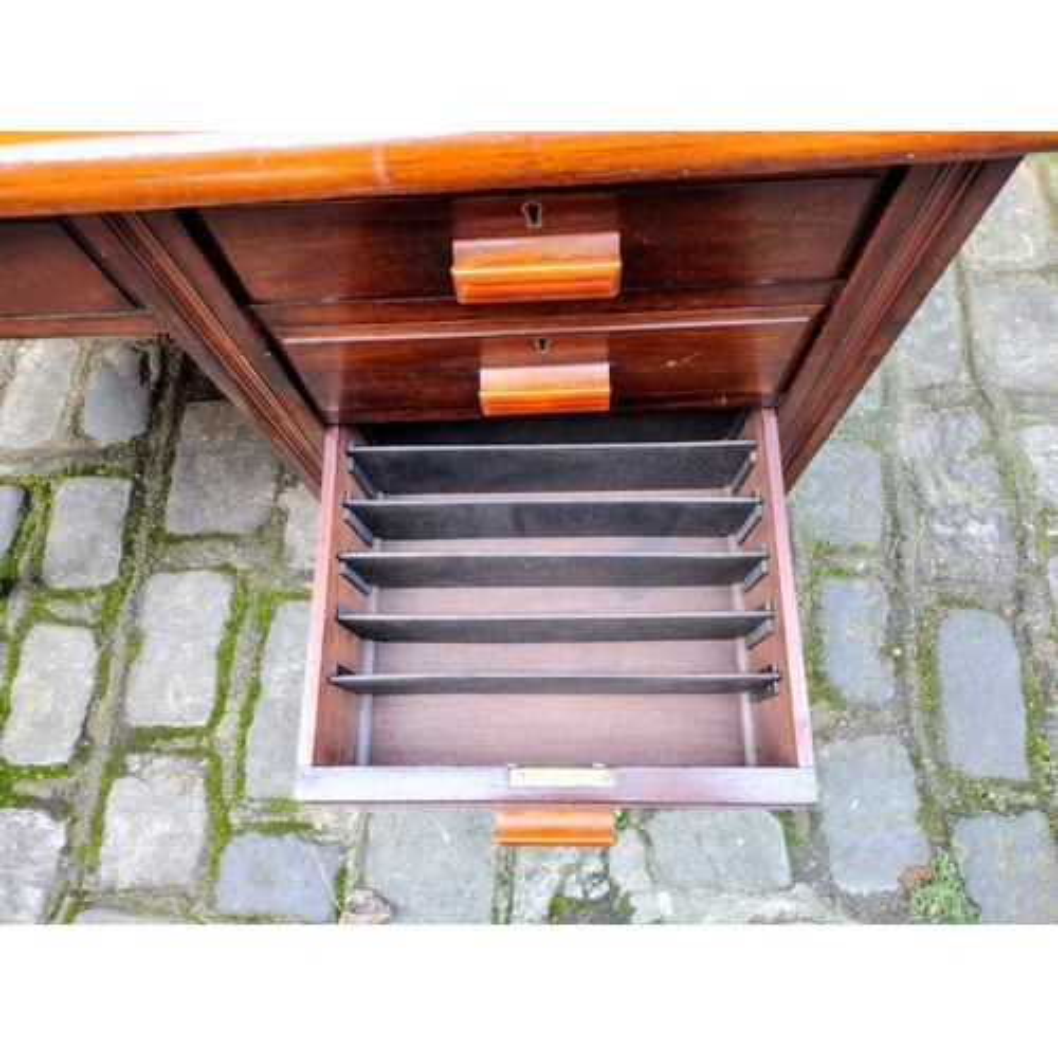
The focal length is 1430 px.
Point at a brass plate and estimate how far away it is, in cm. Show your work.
Location: (563, 777)
Edges: (508, 777), (616, 777)
Apparent span = 616 - 508 = 108 px
Real span ~ 6.5 cm
Distance from the camera = focal length * real span / apparent span = 1430 * 6.5 / 108 = 86.1 cm
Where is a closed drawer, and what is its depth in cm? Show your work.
Location: (640, 221)
Edges: (221, 252), (862, 221)
Apparent span = sqrt((862 - 221)**2 + (252 - 221)**2) = 642 px
Real span ~ 35.0 cm
Distance from the camera = focal length * real span / apparent span = 1430 * 35.0 / 642 = 78.0 cm
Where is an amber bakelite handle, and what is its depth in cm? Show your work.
Location: (536, 267)
Edges: (453, 274), (618, 263)
Apparent span = sqrt((618 - 453)**2 + (274 - 263)**2) = 165 px
Real span ~ 8.8 cm
Distance from the camera = focal length * real span / apparent span = 1430 * 8.8 / 165 = 76.3 cm
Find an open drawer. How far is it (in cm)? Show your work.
Location: (555, 616)
Edges: (314, 621), (796, 612)
Apparent span = sqrt((796 - 314)**2 + (621 - 612)**2) = 482 px
Real span ~ 33.8 cm
Distance from the camera = focal length * real span / apparent span = 1430 * 33.8 / 482 = 100.3 cm
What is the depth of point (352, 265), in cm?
80.1
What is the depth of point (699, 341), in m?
0.88
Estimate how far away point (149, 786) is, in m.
1.15
